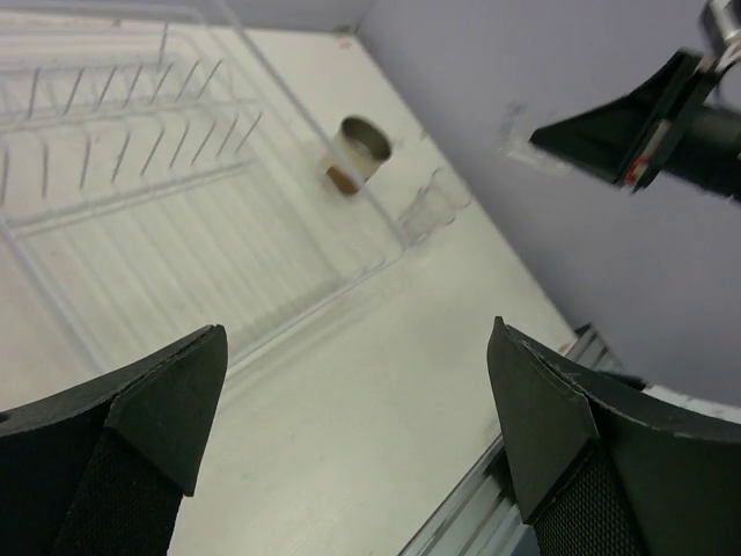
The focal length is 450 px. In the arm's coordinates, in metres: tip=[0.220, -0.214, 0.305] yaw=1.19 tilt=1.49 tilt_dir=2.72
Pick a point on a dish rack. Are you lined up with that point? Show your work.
Dish rack: at (170, 207)
Going straight down, the gripper lands at: (175, 506)
Gap right in the image ≈ -0.079 m
Gap up in the image ≈ 0.279 m
Image right, in the arm's axes = (cos(yaw), sin(yaw)) = (cos(1.19), sin(1.19)) = (0.372, 0.928)
Image up, in the arm's axes = (-sin(yaw), cos(yaw)) = (-0.928, 0.372)
Move = gap right * image right + gap up * image up = -0.079 * (0.372, 0.928) + 0.279 * (-0.928, 0.372) = (-0.288, 0.030) m
New position = tip + move = (0.220, -0.214) + (-0.288, 0.030) = (-0.068, -0.184) m
Distance to move = sqrt((-0.288)^2 + 0.030^2) = 0.290 m
Lined up (within 0.02 m)? 0.290 >= 0.02, so no
